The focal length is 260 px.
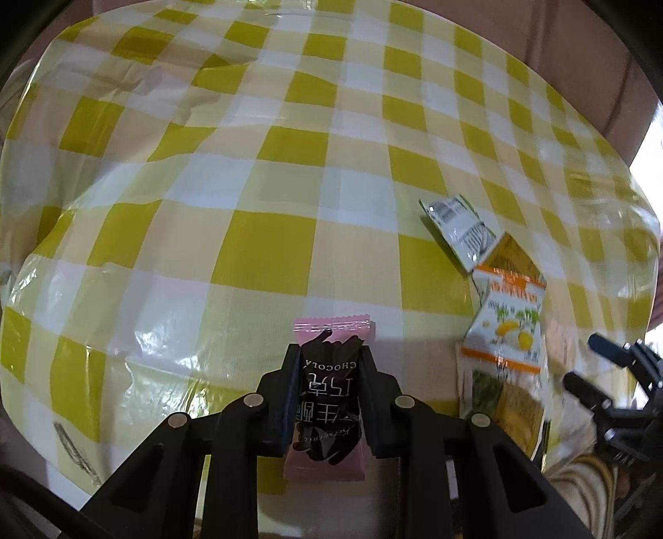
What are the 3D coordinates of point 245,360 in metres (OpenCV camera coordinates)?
(-0.042, 0.038, 0.123)

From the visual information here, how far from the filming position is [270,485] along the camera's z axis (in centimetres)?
9.7

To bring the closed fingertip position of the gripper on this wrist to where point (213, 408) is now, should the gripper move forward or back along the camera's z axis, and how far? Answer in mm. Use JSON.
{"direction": "back", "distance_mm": 21}

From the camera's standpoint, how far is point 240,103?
21.2 cm

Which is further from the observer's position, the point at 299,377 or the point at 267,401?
the point at 299,377

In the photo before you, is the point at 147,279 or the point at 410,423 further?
the point at 147,279

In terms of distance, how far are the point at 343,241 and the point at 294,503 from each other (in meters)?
0.156

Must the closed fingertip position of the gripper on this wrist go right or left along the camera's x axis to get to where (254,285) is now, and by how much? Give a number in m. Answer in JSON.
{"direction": "left", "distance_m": 0.041}

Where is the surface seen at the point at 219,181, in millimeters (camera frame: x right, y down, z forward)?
(-80, -77, 167)

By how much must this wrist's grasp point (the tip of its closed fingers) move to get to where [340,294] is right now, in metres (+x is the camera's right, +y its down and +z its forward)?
(0.008, -0.029, 0.015)

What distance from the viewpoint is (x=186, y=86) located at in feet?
0.596

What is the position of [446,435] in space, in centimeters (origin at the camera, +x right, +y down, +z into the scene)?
(3.7, 4.6, 6.3)

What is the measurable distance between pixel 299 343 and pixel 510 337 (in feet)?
0.416

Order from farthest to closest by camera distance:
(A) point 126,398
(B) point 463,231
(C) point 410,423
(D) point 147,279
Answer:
(B) point 463,231 → (D) point 147,279 → (A) point 126,398 → (C) point 410,423

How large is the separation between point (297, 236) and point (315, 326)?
6.2 cm

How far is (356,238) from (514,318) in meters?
0.116

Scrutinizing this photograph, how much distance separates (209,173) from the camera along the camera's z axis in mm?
170

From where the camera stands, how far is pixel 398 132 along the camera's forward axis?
0.232 metres

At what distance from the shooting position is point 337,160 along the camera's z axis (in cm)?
19.5

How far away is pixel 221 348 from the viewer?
4.83 inches

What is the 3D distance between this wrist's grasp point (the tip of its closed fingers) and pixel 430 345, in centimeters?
6.2

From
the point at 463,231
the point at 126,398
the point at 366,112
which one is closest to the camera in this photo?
the point at 126,398

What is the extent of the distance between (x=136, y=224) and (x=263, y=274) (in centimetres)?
10.6

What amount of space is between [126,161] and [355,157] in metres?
0.219

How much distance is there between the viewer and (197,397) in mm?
110

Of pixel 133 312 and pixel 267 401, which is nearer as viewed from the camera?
pixel 267 401

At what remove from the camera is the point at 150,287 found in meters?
0.127
